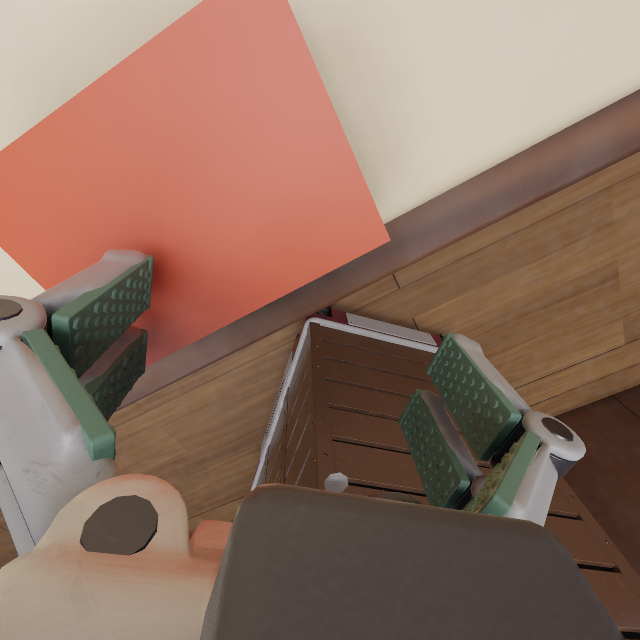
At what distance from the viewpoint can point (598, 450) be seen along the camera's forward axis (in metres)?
1.177

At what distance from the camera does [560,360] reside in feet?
3.957

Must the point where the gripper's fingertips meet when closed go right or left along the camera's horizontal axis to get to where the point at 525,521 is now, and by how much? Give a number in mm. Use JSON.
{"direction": "right", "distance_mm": 30}

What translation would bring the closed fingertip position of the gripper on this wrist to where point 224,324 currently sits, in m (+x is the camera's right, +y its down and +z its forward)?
(-0.031, -0.011, 0.010)

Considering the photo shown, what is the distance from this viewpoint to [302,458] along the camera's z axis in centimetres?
60.9

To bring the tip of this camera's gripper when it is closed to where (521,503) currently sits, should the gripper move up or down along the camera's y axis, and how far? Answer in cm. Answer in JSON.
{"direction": "down", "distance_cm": 2.4}

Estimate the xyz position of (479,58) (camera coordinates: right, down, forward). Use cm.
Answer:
(6.7, -10.9, 14.0)

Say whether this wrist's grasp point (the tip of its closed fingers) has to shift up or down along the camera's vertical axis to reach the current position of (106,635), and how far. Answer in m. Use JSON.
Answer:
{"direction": "down", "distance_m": 0.017}

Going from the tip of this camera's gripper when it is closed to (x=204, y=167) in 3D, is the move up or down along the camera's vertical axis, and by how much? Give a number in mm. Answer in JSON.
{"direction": "up", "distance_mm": 65}

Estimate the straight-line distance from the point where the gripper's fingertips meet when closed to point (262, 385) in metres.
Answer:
1.094

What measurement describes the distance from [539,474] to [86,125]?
0.162m

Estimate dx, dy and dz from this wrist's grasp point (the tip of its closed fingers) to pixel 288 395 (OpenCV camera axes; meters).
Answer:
(-0.080, 0.203, 0.822)

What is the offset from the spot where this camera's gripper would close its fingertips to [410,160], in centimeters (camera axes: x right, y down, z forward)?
(5.3, -8.8, 2.2)

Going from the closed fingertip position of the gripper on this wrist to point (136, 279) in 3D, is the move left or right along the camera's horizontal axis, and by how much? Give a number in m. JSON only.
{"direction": "left", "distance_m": 0.047}

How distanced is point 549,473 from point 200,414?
1.297 m

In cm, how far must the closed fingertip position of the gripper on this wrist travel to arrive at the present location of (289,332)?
96.0

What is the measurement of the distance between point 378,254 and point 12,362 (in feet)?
0.662

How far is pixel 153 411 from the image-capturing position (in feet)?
4.003

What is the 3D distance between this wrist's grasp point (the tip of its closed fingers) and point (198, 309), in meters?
0.045

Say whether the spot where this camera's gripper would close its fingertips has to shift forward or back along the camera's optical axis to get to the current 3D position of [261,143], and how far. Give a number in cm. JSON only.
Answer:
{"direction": "back", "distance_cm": 2.2}
